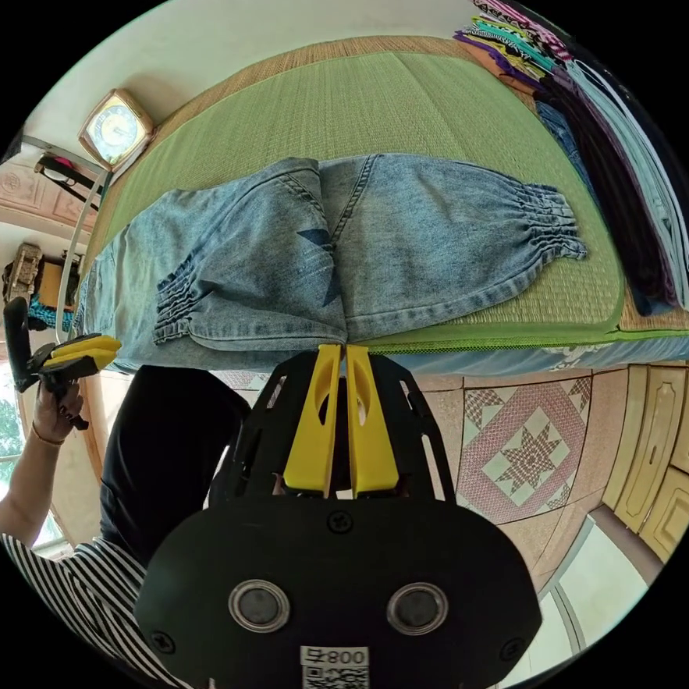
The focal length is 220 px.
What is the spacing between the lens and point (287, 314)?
14.6 cm

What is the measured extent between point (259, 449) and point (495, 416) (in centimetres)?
66.8

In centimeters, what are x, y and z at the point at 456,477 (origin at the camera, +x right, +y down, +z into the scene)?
(34.3, 39.7, 53.5)

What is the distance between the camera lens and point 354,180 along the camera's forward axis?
151 mm

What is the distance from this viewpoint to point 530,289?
0.121 metres

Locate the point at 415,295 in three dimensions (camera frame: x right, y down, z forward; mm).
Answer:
(47, -33, 138)

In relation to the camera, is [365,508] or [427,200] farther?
[427,200]

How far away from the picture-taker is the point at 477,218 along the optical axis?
12.7 cm

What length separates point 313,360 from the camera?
10.0 centimetres

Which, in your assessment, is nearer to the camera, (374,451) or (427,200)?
(374,451)

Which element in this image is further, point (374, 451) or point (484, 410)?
point (484, 410)

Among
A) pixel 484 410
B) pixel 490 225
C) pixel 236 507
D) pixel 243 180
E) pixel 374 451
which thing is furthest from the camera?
pixel 484 410

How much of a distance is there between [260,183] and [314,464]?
0.195 metres

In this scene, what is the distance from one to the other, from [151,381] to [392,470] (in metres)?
0.312

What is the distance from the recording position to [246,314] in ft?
0.487

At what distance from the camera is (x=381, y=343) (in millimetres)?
148

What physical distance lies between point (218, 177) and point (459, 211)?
0.286m

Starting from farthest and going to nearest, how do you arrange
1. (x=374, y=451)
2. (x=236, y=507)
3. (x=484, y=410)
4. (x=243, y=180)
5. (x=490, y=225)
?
(x=484, y=410)
(x=243, y=180)
(x=490, y=225)
(x=374, y=451)
(x=236, y=507)

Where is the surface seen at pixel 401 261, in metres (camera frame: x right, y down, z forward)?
(0.039, -0.057, 0.140)

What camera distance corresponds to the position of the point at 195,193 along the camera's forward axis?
0.623ft

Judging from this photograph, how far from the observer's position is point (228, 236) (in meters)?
0.157

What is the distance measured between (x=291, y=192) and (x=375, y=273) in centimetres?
9.1

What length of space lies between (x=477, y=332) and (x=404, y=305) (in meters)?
0.054
